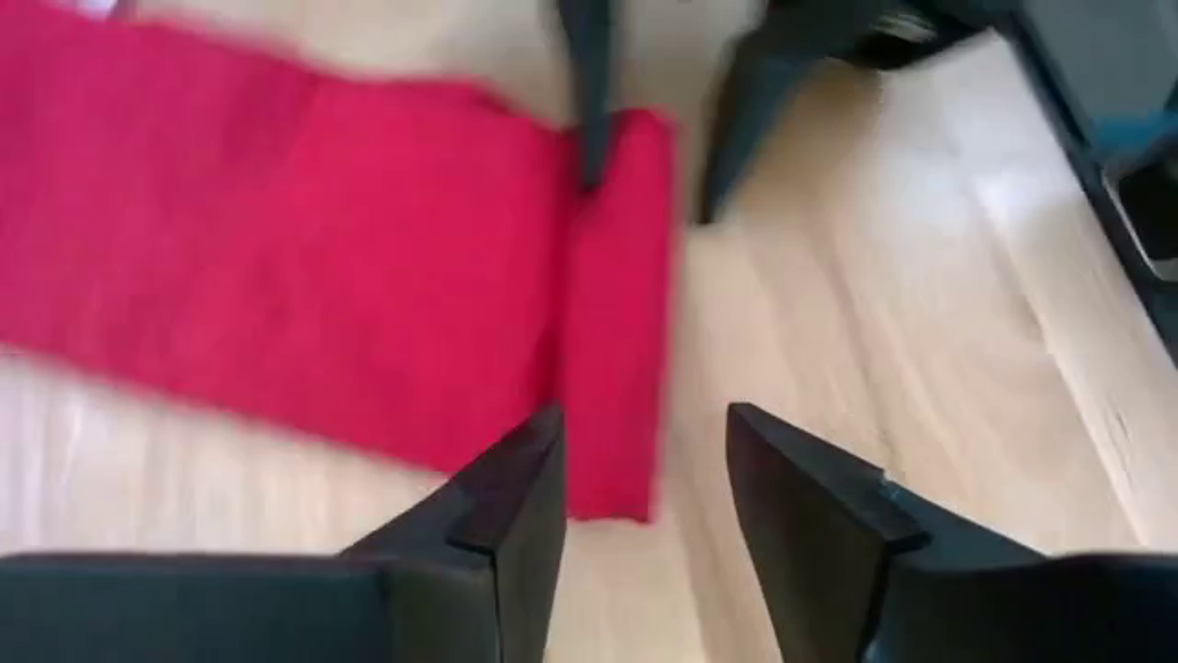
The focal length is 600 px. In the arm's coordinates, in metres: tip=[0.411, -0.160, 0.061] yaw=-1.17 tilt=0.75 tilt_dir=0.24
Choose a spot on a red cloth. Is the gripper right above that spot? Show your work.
Red cloth: pixel (308, 249)
Where the gripper would land: (594, 492)
Gap right in the picture ≈ -0.092 m
Gap up in the picture ≈ 0.074 m
Picture right, in the arm's axes = (cos(yaw), sin(yaw)) = (cos(-1.17), sin(-1.17)) = (0.390, -0.921)
Picture up, in the arm's axes = (-sin(yaw), cos(yaw)) = (0.921, 0.390)
Move = gap right × picture right + gap up × picture up = -0.092 × (0.390, -0.921) + 0.074 × (0.921, 0.390) = (0.032, 0.114) m
New position = tip + move = (0.411, -0.160) + (0.032, 0.114) = (0.443, -0.046) m
Distance to move = √(0.032² + 0.114²) = 0.118 m
Lined up (within 0.02 m)? 0.118 ≥ 0.02, so no
